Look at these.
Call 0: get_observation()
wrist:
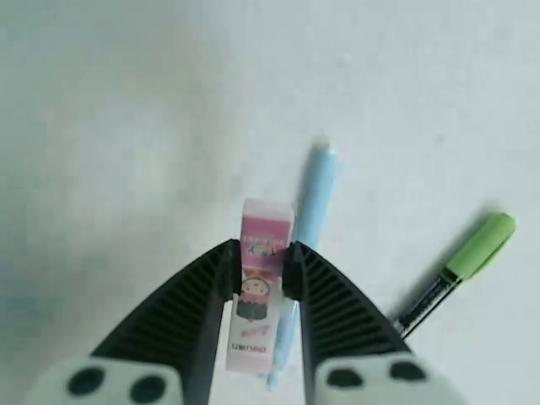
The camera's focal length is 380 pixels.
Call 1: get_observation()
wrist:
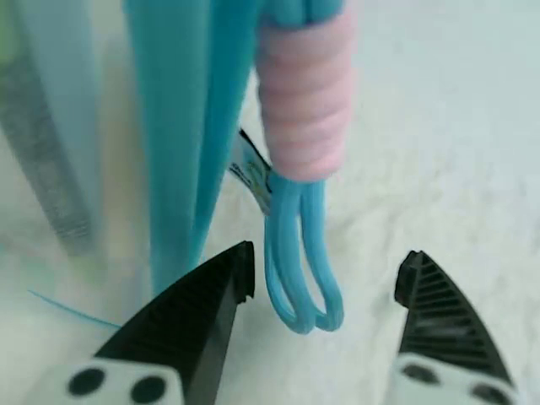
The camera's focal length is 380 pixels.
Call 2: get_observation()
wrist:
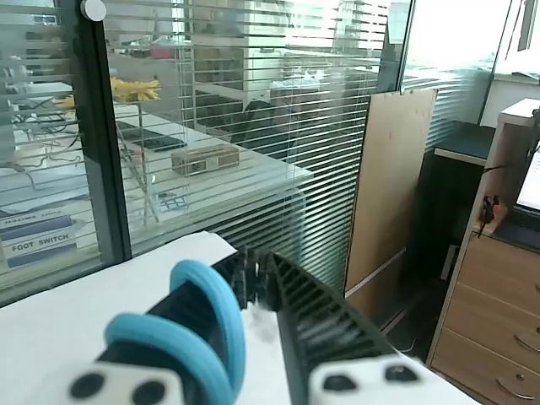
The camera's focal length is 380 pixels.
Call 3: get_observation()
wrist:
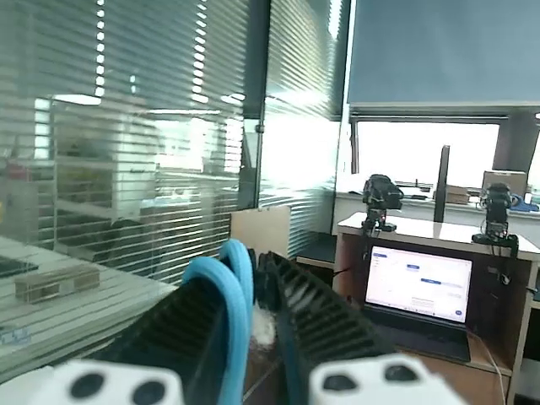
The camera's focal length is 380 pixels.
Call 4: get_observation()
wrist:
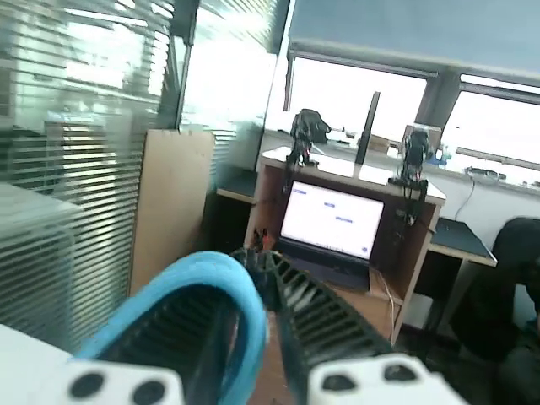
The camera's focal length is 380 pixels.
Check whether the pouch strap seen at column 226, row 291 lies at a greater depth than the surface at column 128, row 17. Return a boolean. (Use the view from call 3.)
False
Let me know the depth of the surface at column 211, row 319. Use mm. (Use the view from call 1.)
From the lens, the surface at column 211, row 319 is about 96 mm away.
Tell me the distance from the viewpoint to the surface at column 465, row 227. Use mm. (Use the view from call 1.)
Along the camera's viewing axis, the surface at column 465, row 227 is 195 mm out.
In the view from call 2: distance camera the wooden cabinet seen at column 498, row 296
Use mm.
The estimated depth of the wooden cabinet seen at column 498, row 296 from the camera is 1119 mm.
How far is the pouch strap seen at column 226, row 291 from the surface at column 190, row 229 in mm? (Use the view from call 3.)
The distance from the pouch strap seen at column 226, row 291 to the surface at column 190, row 229 is 975 mm.
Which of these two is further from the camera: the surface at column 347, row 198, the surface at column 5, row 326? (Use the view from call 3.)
Comparing how far the surface at column 347, row 198 and the surface at column 5, row 326 are from the camera, the farther is the surface at column 347, row 198.
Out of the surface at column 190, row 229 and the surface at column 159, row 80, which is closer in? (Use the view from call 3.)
Checking the surface at column 190, row 229 against the surface at column 159, row 80, the one with less depth is the surface at column 159, row 80.
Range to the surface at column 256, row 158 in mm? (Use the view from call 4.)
The photo places the surface at column 256, row 158 at a depth of 2089 mm.
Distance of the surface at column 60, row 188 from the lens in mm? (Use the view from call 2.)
Relative to the camera, the surface at column 60, row 188 sits at a depth of 626 mm.
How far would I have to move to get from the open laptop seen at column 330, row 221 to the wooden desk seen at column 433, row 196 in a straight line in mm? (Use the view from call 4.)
The open laptop seen at column 330, row 221 and the wooden desk seen at column 433, row 196 are 383 mm apart.
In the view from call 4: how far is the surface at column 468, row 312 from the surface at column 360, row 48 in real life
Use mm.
The estimated distance from the surface at column 468, row 312 to the surface at column 360, row 48 is 1389 mm.
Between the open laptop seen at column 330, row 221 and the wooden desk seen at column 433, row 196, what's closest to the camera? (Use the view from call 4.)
Between the wooden desk seen at column 433, row 196 and the open laptop seen at column 330, row 221, the nearer to the camera turns out to be the wooden desk.
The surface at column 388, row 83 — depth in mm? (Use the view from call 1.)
The depth of the surface at column 388, row 83 is 241 mm.
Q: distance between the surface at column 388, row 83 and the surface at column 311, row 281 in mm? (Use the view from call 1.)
A string stretched from the surface at column 388, row 83 to the surface at column 311, row 281 would measure 138 mm.
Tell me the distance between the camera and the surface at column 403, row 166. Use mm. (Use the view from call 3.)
The surface at column 403, row 166 appears at a camera distance of 2169 mm.
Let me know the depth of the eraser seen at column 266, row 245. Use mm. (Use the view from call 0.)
The camera sees the eraser seen at column 266, row 245 at a depth of 136 mm.
